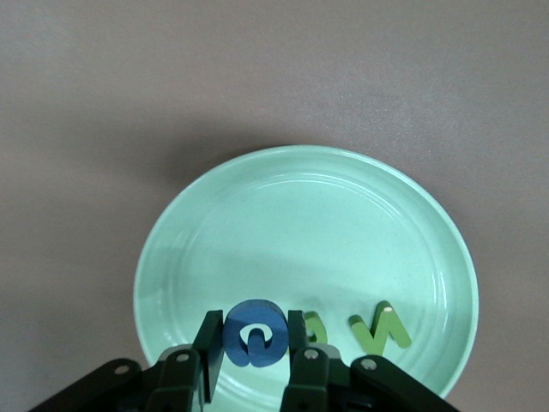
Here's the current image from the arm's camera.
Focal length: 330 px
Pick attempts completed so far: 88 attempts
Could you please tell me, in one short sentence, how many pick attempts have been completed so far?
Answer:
So far, 88 pick attempts have been completed.
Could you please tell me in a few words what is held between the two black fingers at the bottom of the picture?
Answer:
A blue letter
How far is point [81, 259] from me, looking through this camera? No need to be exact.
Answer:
9in
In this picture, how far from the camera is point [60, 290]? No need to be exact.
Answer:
9in
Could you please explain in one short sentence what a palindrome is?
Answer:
A palindrome is a word or phrase that reads the same forwards and backwards.
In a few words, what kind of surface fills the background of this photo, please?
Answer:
A plain greyish-brown surface
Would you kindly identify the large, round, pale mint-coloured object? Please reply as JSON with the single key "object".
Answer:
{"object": "plate"}
